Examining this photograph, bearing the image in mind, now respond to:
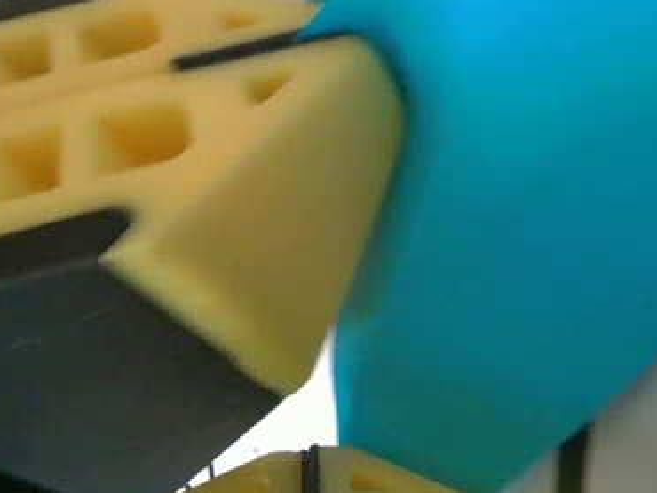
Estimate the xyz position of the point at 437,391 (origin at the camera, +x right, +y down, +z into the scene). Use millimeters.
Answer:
(13, 18, 87)

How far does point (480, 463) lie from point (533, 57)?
0.159 ft

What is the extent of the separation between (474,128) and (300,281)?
0.024m

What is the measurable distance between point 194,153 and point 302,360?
2.7cm

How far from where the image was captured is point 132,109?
71 millimetres

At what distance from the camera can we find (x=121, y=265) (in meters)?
0.058

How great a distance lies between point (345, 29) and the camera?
0.079 m

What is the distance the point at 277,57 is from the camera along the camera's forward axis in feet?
0.249

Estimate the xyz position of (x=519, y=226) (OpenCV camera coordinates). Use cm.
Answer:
(1.9, -0.2, 7.2)

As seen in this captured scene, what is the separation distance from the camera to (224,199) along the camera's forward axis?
6.3 centimetres

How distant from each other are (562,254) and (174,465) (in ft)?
0.174

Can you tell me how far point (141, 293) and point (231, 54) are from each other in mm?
31

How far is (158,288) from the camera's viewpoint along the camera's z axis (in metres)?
0.061

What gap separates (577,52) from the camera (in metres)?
0.061

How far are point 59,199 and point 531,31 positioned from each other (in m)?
0.045

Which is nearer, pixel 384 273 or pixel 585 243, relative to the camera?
pixel 585 243

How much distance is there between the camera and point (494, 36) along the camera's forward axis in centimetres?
6.7

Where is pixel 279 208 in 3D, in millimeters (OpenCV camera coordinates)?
(-5, -4, 69)

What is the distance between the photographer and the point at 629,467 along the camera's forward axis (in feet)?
0.245
